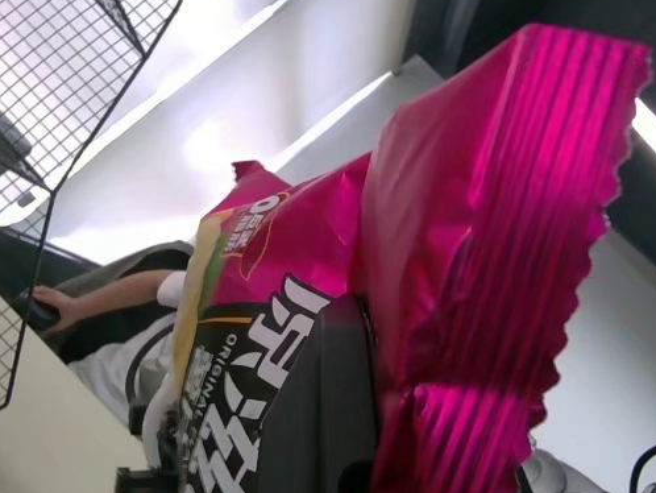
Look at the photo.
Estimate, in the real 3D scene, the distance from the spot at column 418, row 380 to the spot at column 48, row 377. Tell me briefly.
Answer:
Roughly 671 millimetres in a straight line.
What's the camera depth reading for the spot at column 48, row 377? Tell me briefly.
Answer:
Estimated at 616 millimetres.
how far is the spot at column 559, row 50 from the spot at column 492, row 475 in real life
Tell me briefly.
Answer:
About 52 millimetres apart.
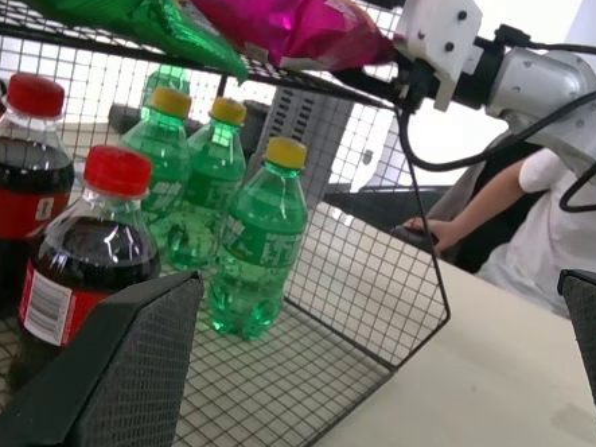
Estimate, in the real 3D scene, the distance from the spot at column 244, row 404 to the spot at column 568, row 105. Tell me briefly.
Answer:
Roughly 286 millimetres in a straight line.
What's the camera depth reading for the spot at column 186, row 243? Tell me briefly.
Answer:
Estimated at 440 millimetres.
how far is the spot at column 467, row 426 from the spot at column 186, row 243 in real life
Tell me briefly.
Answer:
About 269 millimetres apart.
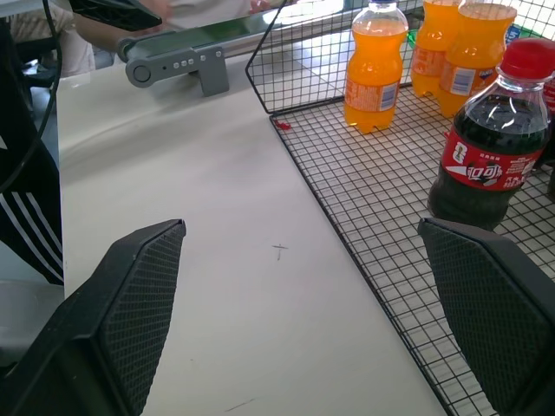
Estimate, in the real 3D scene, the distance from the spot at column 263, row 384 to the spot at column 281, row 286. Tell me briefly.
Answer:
Roughly 77 millimetres in a straight line.
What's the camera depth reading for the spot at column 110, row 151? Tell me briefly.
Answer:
Estimated at 445 millimetres.
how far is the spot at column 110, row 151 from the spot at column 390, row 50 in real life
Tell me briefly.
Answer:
About 359 millimetres apart.
